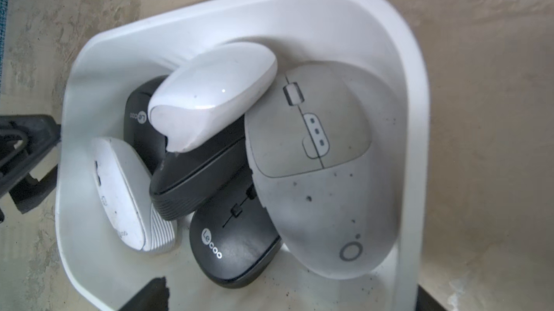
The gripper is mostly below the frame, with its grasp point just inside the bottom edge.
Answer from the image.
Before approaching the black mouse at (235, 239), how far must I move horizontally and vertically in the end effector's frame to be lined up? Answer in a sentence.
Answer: The gripper should go 0.027 m to the left and 0.023 m down.
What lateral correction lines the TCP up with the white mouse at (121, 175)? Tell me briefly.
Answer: Something like 0.109 m to the left.
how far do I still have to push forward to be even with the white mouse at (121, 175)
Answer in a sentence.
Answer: I'd say 0.087 m.
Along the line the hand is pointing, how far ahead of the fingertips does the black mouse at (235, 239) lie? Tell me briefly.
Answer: Looks like 0.050 m.
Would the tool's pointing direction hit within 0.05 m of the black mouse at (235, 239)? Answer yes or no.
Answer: yes
